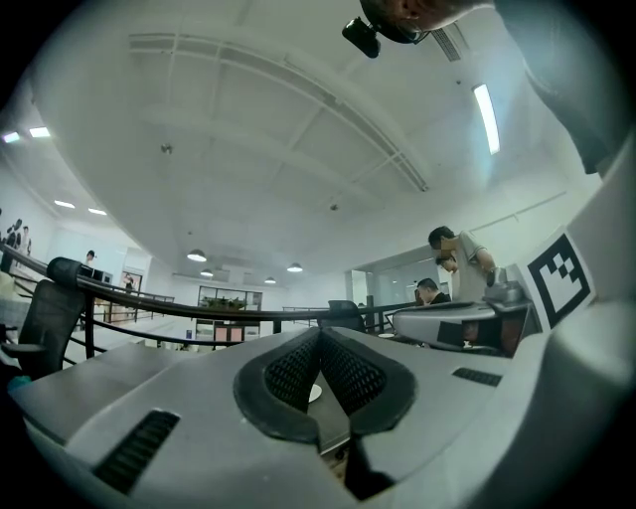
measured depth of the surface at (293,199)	3707 millimetres
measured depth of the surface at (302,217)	4439 millimetres
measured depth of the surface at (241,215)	4059 millimetres
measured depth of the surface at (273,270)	6671 millimetres
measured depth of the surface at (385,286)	5579 millimetres
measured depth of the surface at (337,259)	5035 millimetres
